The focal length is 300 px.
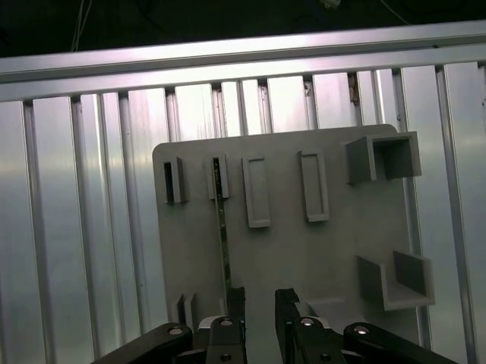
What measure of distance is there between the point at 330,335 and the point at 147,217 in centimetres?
18.6

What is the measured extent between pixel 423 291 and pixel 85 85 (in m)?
0.31

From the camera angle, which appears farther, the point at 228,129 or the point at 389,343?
the point at 228,129

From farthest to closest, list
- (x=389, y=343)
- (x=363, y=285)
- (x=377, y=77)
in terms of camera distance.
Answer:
(x=377, y=77) → (x=363, y=285) → (x=389, y=343)

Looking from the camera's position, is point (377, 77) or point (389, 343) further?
point (377, 77)

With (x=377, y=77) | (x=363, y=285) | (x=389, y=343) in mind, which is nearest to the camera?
(x=389, y=343)

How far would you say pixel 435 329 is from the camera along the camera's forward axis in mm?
259

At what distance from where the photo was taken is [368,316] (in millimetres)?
250

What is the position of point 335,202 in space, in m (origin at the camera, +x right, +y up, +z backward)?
(0.077, -0.014, -0.251)

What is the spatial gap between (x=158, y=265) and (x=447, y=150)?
27.1 cm

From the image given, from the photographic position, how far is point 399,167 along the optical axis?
0.23 meters

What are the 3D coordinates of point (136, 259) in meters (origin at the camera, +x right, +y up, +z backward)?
(-0.089, -0.062, -0.252)

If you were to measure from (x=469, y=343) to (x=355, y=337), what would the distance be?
0.789 ft

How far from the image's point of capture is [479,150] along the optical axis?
10.42 inches

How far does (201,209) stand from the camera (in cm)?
24.6

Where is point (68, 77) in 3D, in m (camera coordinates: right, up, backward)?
(-0.152, 0.094, -0.258)

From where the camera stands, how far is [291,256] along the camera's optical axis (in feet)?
0.81

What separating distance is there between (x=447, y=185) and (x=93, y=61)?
1.065 feet

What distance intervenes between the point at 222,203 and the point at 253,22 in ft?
3.43

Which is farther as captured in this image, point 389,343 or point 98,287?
point 98,287

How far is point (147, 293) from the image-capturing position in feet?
0.82

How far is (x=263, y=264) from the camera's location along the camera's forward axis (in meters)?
0.25

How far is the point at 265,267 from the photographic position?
24.7 cm
